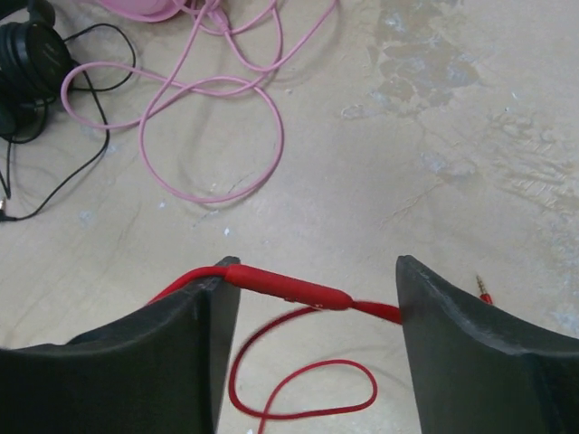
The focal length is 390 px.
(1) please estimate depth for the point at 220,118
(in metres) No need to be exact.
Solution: The camera is 0.37 metres from the point at 220,118.
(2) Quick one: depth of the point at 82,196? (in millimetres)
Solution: Roughly 403 millimetres.
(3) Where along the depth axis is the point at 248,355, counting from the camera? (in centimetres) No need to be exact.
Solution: 33 centimetres or so.
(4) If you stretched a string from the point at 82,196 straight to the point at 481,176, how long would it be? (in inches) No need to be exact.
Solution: Just about 15 inches.
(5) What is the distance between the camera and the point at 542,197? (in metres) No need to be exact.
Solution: About 0.28 metres from the camera.
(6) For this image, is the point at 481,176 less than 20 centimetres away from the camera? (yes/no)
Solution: no
